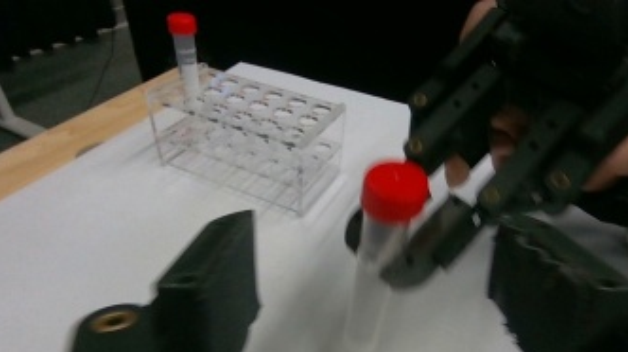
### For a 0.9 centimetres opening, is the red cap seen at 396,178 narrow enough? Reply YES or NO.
NO.

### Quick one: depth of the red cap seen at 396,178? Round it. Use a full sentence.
The distance from the camera to the red cap seen at 396,178 comes out to 14 centimetres.

